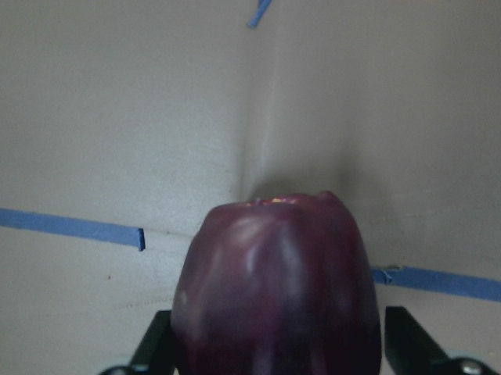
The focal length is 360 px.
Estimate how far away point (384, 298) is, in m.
0.16
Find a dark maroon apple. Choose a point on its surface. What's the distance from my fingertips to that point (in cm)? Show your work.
Where the fingertips would meet: pixel (278, 318), depth ≈ 16.0 cm
Dark maroon apple: pixel (275, 297), depth ≈ 12.3 cm
Forward = object depth − fingertip depth = 12.3 − 16.0 = -3.7 cm
Right of the fingertips ≈ -0.4 cm
Down from the fingertips ≈ -2.0 cm
Straight-line distance = √(forward² + right² + down²) = √((-3.7)² + (-0.4)² + (-2.0)²) = 4.2 cm
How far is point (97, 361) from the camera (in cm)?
20.2
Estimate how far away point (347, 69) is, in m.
0.15
